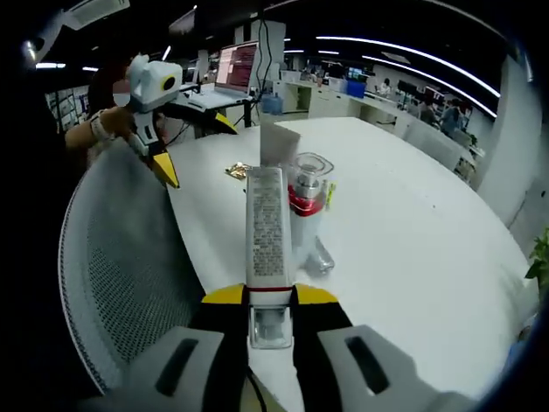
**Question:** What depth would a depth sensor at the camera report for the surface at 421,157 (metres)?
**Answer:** About 0.679m

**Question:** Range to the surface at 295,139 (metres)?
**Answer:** About 0.163m

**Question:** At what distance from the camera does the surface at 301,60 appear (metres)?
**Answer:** About 4.468m

